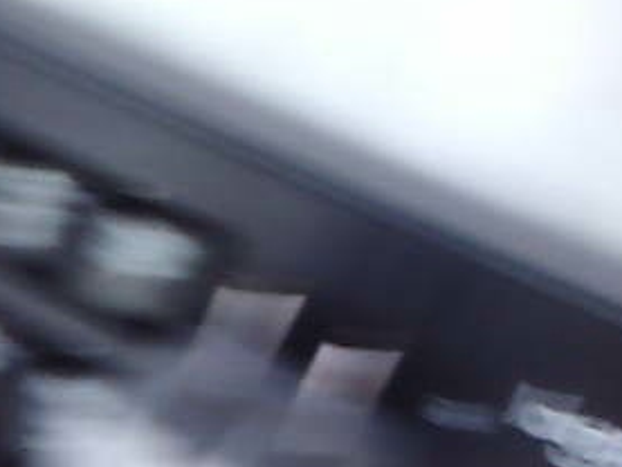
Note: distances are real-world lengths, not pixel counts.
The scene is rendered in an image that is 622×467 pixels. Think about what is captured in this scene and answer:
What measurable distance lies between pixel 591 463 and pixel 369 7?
0.241 ft

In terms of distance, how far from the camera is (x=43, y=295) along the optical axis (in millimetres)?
153

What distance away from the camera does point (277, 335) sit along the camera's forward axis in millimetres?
148

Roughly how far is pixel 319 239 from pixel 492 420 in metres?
0.035

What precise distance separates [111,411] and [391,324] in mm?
44

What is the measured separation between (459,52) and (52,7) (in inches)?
2.62

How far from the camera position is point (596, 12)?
0.152m

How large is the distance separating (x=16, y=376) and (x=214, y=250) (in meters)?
0.037

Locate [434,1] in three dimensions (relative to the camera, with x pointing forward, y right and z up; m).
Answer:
(0.156, 0.019, 0.035)

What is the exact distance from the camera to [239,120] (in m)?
0.162

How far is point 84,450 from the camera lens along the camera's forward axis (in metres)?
0.154

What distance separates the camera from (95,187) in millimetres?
150

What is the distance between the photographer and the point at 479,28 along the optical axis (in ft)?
0.508

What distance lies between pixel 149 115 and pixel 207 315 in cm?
3.1

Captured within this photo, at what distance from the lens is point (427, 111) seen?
15.7cm

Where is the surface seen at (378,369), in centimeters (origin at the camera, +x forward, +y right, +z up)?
(14.6, 0.9, -1.9)

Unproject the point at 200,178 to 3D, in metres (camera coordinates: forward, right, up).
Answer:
(0.148, -0.016, 0.008)

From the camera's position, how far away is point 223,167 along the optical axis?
14.8cm
